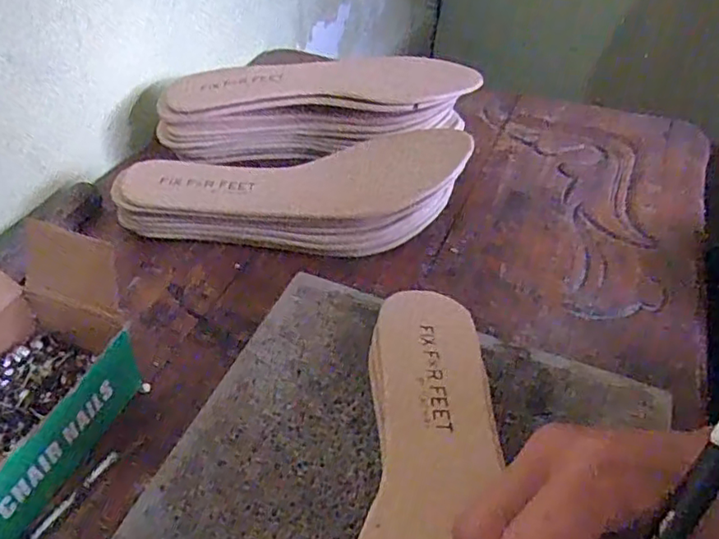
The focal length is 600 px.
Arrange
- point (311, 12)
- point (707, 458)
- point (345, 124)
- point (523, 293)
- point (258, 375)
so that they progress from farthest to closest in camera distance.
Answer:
point (311, 12)
point (345, 124)
point (523, 293)
point (258, 375)
point (707, 458)

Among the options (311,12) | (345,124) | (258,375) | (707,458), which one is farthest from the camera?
(311,12)

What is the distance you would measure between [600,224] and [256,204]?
25.8 centimetres

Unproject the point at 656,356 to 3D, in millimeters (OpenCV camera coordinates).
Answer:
(175, 51, 363)

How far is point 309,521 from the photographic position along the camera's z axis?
0.869ft

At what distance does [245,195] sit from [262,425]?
169mm

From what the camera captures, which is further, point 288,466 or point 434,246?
point 434,246

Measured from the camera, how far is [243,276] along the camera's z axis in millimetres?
401

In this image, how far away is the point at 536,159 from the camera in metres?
0.523

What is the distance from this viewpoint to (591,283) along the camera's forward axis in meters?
0.412

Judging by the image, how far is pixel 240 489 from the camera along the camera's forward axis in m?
0.273

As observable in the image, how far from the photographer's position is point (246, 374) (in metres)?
0.320

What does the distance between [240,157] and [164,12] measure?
15.9 cm

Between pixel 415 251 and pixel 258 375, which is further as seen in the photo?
pixel 415 251

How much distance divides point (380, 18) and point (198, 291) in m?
0.813

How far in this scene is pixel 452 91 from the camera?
18.18 inches

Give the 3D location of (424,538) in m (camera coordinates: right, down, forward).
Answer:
(0.026, 0.108, 0.241)

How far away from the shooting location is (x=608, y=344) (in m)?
0.370

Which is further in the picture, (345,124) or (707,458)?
(345,124)

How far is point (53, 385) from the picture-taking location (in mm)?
305

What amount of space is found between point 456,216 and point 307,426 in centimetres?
21.6

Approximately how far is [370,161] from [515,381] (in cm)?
18.1

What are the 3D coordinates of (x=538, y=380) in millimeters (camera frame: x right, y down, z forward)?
(96, 60, 327)
